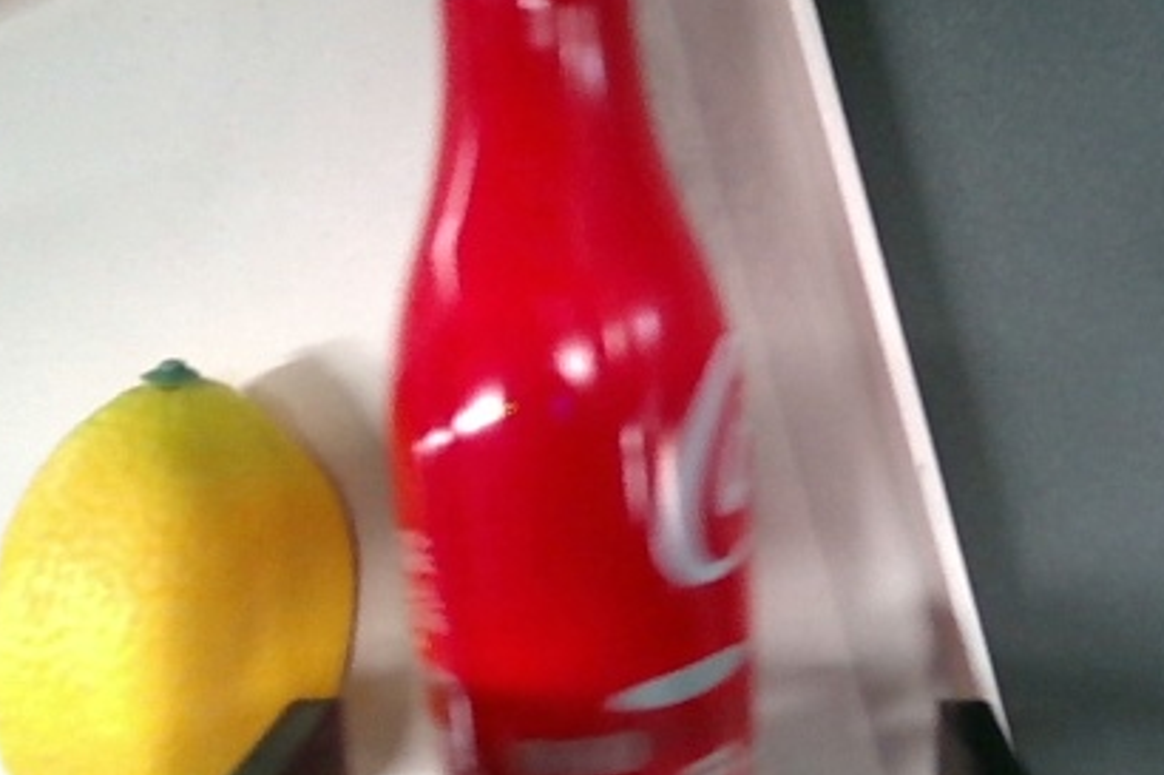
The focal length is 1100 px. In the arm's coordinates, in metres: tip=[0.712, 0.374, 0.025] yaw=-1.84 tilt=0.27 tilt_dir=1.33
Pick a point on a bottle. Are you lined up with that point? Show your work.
Bottle: pixel (586, 523)
Going straight down, the gripper lands at: (628, 729)
Gap right in the picture ~ -0.001 m
Gap up in the picture ~ 0.034 m
Picture right, in the arm's axes = (cos(yaw), sin(yaw)) = (cos(-1.84), sin(-1.84)) = (-0.266, -0.964)
Picture up, in the arm's axes = (-sin(yaw), cos(yaw)) = (0.964, -0.266)
Move = gap right * picture right + gap up * picture up = -0.001 * (-0.266, -0.964) + 0.034 * (0.964, -0.266) = (0.033, -0.008) m
Target = tip + move = (0.712, 0.374) + (0.033, -0.008) = (0.745, 0.366) m
Distance to move = sqrt(0.033**2 + (-0.008)**2) = 0.034 m
Lined up (within 0.02 m)? 0.034 >= 0.02, so no
